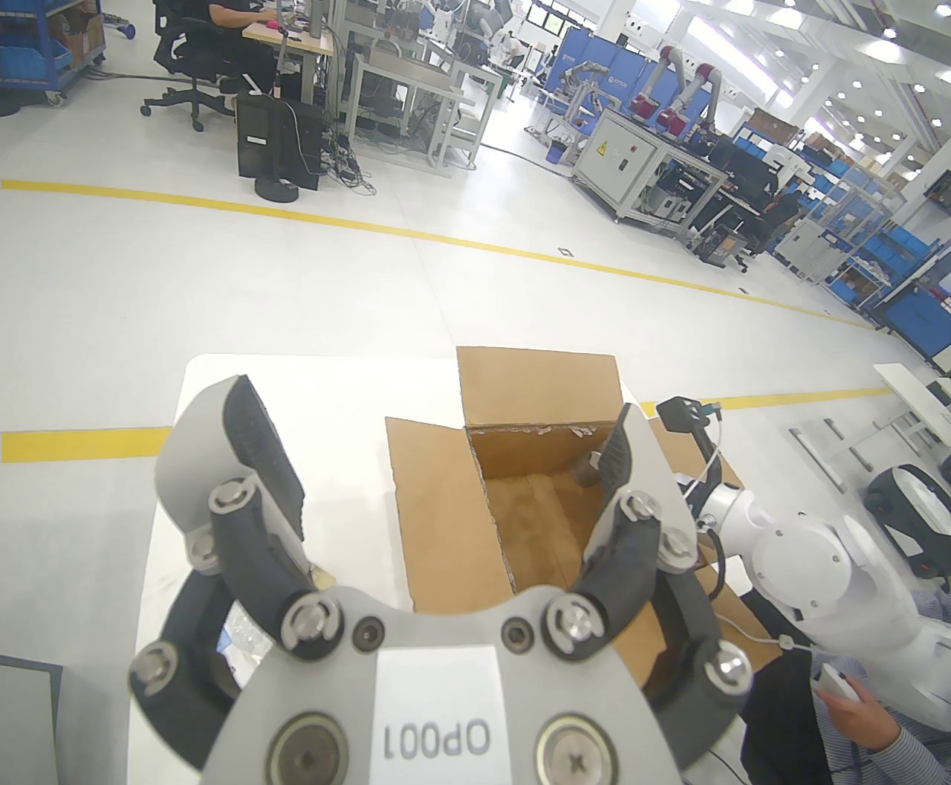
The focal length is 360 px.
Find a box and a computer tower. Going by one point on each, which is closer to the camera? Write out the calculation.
Box: at (480, 538), depth: about 37.7 cm
Computer tower: at (278, 134), depth: about 201.8 cm
Compare the depths: 37.7 < 201.8
Closer to the camera: box
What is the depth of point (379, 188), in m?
2.625
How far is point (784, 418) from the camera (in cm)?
252.7
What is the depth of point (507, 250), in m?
2.679
